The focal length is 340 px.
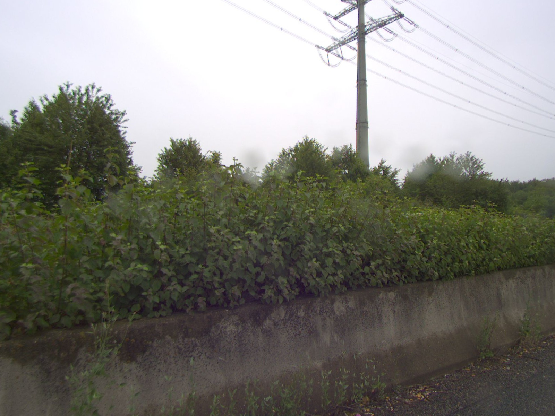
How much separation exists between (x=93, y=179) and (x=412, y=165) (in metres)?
41.2

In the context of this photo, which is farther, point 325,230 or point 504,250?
point 504,250

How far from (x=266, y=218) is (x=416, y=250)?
1.72m

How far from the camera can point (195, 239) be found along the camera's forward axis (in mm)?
2365

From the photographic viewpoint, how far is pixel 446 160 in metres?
42.6

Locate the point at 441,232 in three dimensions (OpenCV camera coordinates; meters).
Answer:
(1.68, 0.24, 3.58)

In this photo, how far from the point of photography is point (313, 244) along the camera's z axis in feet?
10.4

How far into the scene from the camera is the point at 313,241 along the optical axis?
3.07m

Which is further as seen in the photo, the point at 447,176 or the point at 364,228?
the point at 447,176

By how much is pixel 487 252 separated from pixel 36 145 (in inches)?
1173

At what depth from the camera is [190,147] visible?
3181 cm

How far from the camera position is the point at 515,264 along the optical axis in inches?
182

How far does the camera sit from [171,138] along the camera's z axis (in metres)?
32.3

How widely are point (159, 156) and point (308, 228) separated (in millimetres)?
32656

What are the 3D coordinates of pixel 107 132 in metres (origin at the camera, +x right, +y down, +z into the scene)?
(-12.33, -5.28, 24.35)

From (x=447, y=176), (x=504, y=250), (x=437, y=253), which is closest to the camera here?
(x=437, y=253)

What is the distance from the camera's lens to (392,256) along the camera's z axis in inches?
129

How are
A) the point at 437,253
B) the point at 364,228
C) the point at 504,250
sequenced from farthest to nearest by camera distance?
the point at 504,250
the point at 437,253
the point at 364,228

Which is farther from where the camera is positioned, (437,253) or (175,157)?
(175,157)

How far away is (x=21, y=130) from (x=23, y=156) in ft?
8.05

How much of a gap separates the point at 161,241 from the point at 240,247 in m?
0.67

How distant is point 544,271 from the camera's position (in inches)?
196

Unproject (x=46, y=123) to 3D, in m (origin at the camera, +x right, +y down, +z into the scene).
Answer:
(-16.98, -5.98, 24.50)
